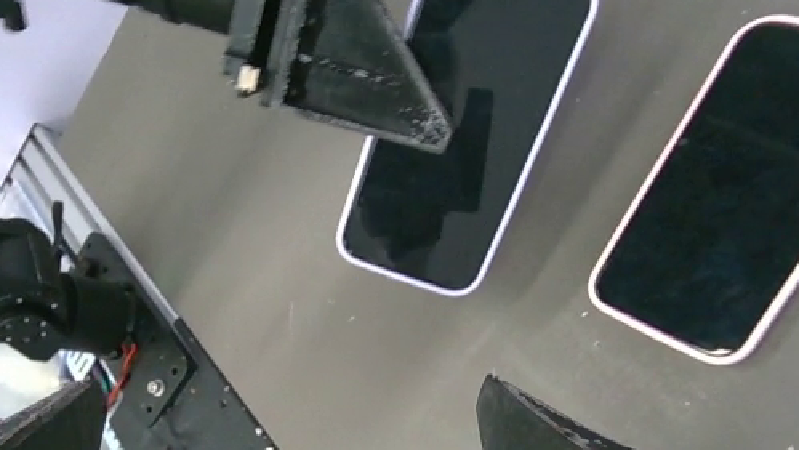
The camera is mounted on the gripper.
Question: L/R offset to the phone @ (501, 15) from the tips?
a: right: 9 cm
b: left: 9 cm
Answer: a

Question: Measured only along the gripper's pointing direction, how far away from the fingertips is the phone @ (501, 15)?
a: 9 cm
b: 69 cm
c: 18 cm
d: 36 cm
Answer: c

